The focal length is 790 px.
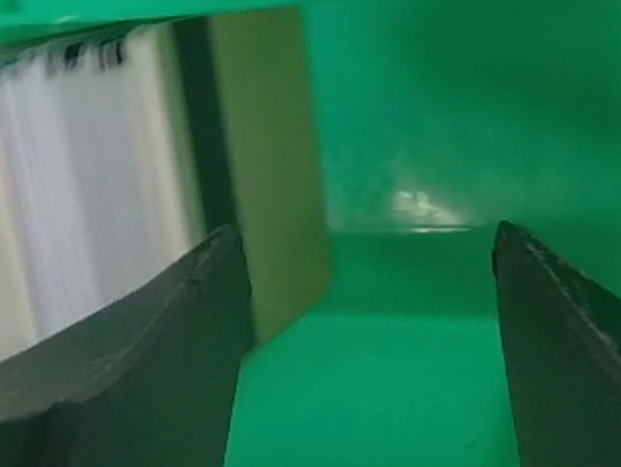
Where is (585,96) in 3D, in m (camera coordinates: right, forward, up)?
(0.069, 0.192, 0.034)

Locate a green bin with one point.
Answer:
(498, 360)

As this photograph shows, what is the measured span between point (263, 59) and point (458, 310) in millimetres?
90

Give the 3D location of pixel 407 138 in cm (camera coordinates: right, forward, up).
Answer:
(2.7, 21.2, 2.6)

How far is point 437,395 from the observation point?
20.2 cm

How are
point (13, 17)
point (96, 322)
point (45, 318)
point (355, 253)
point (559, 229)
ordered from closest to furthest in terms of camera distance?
point (96, 322) < point (13, 17) < point (45, 318) < point (559, 229) < point (355, 253)

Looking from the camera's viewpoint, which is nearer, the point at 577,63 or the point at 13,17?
the point at 13,17

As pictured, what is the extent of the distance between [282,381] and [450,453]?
0.165 feet

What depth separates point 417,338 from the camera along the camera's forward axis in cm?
22.4

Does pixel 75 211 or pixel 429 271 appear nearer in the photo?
pixel 75 211

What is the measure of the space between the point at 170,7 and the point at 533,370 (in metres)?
0.090

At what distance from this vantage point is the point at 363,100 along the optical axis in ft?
0.698

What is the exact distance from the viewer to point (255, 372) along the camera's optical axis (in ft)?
0.707

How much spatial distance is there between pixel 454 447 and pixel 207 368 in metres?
0.090

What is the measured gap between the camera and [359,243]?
0.230 meters

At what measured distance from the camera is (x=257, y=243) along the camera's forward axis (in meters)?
0.199

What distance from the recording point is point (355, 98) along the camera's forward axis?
213 millimetres

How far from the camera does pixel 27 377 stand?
8.2 cm
